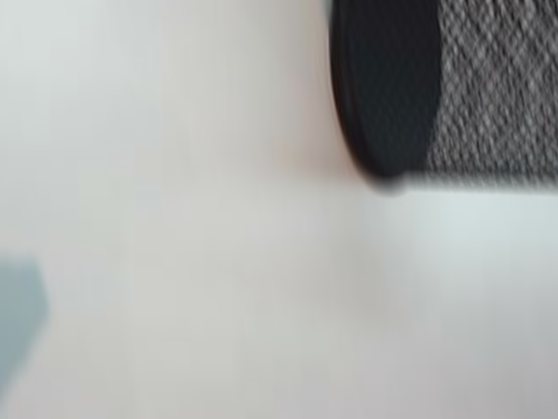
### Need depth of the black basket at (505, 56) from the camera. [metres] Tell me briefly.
Roughly 0.233 m.

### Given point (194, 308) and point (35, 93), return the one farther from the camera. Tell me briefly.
Farther: point (194, 308)

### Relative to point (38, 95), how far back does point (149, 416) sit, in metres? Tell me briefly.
0.031 m farther.

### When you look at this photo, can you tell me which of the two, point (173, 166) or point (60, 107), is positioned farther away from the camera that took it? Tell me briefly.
The farther one is point (173, 166).

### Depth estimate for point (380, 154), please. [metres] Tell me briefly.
Approximately 0.242 m.

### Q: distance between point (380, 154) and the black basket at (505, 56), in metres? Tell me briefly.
I get 0.045 m.

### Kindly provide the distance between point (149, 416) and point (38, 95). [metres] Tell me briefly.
Roughly 0.070 m in a straight line.

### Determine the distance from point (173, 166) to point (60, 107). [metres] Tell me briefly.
It comes to 0.035 m.

